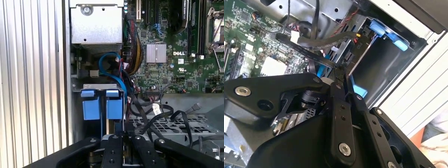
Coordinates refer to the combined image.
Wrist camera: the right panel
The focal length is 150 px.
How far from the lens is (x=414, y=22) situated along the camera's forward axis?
140 millimetres

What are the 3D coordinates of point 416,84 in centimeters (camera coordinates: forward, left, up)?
(37.0, -20.3, -0.2)

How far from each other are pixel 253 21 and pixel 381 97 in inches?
10.31

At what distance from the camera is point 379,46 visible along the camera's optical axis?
0.262 metres

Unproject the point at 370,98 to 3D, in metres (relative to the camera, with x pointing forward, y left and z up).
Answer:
(0.206, -0.048, -0.020)

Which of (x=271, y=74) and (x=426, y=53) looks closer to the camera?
(x=426, y=53)

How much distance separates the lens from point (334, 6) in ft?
0.628

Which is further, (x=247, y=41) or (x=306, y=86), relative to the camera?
(x=247, y=41)

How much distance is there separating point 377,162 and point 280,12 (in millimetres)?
297

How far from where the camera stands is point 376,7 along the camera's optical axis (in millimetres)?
150

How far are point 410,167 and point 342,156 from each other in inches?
1.76

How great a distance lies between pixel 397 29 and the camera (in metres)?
0.156

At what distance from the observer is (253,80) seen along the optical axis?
0.079 meters

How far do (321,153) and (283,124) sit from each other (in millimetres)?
338

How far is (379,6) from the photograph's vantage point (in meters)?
0.133

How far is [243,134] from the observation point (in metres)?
0.062

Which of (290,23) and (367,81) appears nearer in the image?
(367,81)
